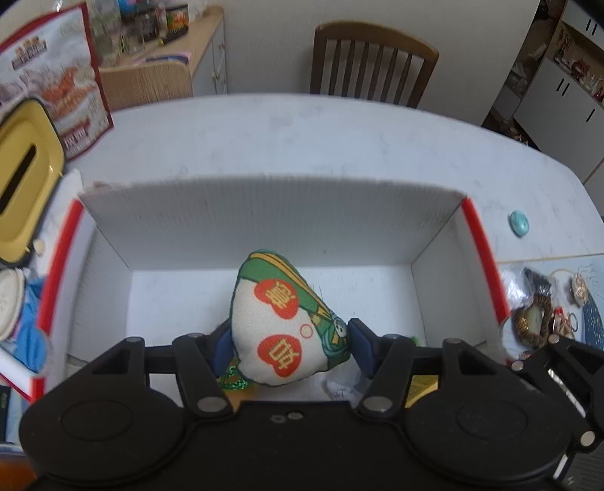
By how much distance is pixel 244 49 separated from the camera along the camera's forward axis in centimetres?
79.3

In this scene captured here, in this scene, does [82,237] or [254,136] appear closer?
[82,237]

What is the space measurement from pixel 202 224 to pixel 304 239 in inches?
3.00

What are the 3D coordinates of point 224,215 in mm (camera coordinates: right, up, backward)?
(-48, 28, -185)

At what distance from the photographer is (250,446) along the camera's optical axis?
4.7cm

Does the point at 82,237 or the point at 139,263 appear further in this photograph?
the point at 139,263

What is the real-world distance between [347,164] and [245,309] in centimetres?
26.0

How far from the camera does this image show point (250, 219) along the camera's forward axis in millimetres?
190

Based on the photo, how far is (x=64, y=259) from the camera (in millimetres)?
128

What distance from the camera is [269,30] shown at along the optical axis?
0.739 meters

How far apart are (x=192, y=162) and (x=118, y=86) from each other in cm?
24.1

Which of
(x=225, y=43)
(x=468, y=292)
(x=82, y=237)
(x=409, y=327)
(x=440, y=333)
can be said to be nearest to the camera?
(x=82, y=237)

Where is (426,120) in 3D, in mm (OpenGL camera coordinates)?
(226, 238, -410)

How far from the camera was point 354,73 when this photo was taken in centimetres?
84.7

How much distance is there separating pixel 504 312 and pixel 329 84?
987 millimetres

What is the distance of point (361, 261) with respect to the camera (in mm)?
250

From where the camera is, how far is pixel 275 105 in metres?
0.379

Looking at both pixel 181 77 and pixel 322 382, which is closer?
pixel 322 382

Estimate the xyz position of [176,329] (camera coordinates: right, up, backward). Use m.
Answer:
(-0.100, -0.060, -0.216)

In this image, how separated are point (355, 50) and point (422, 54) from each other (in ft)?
0.789

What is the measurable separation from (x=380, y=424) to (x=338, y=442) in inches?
0.44

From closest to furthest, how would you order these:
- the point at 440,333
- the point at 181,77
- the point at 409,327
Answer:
the point at 440,333
the point at 409,327
the point at 181,77

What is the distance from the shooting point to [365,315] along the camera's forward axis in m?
0.237
